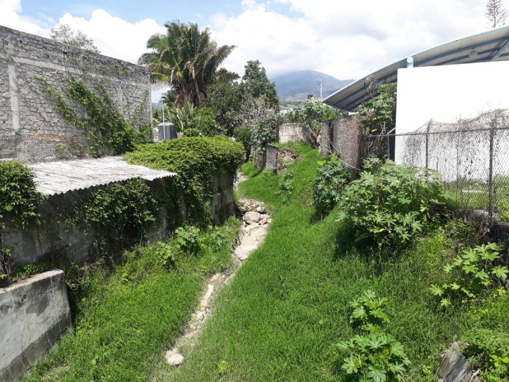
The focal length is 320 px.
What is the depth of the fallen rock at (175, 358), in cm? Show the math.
Endpoints: (165, 358), (184, 358)
Physical size ≈ 30.0 cm
Size in the image = 184 - 165 = 19 px
Distance from the camera = focal length * physical size / size in the image = 320 * 30.0 / 19 = 505.3 cm
